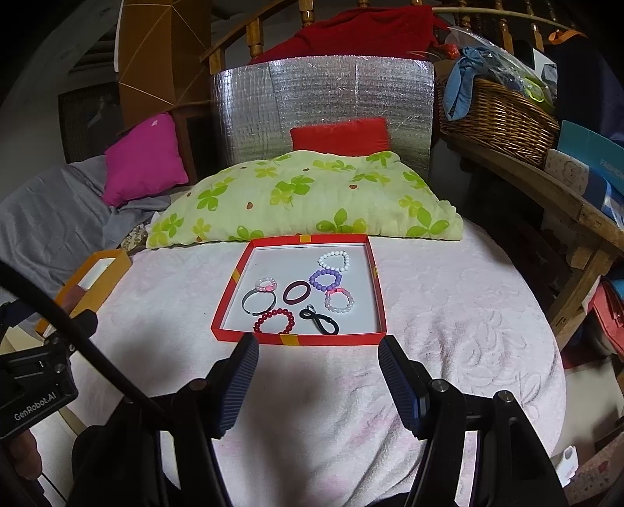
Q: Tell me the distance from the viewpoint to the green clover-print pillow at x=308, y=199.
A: 551 mm
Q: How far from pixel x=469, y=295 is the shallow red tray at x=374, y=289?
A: 200 mm
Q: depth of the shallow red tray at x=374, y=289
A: 419 mm
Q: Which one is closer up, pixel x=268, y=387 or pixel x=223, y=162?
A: pixel x=268, y=387
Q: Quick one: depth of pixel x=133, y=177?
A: 669 mm
